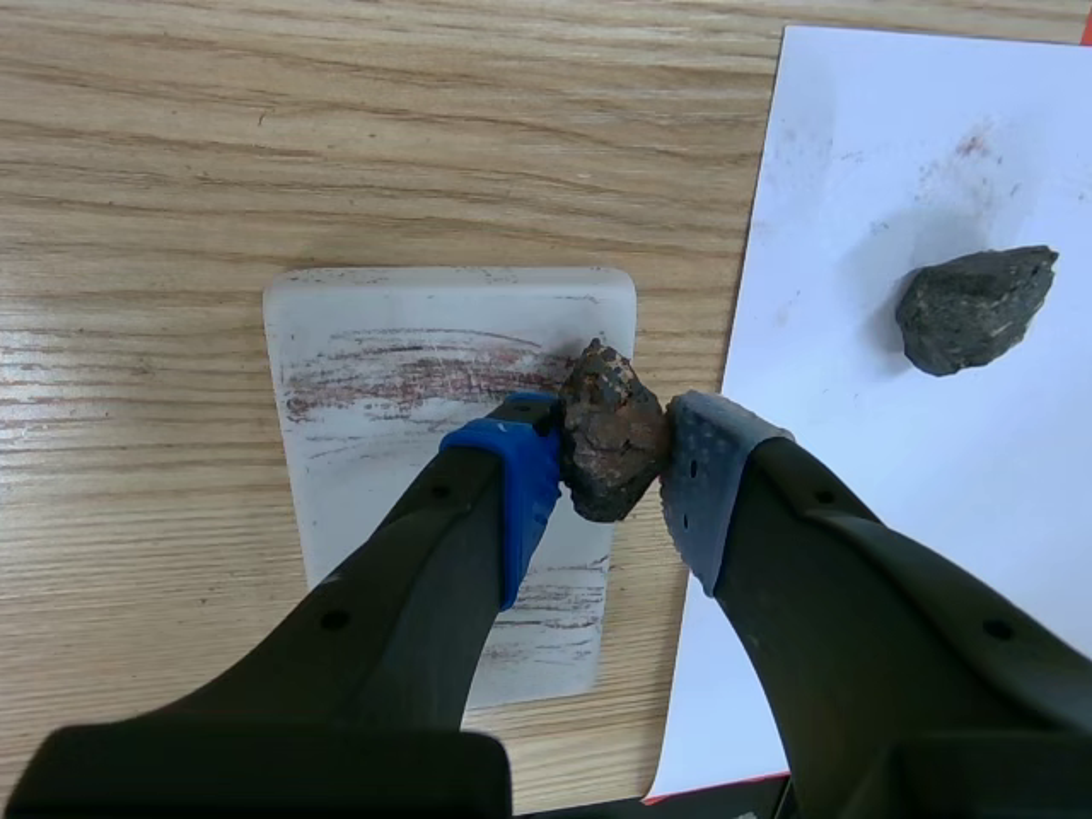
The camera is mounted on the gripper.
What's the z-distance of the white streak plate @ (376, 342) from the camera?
Approximately 11.0 centimeters.

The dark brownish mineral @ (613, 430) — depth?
Looks like 13.4 centimeters.

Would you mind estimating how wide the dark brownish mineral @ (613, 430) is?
That'd be about 2.3 centimeters.

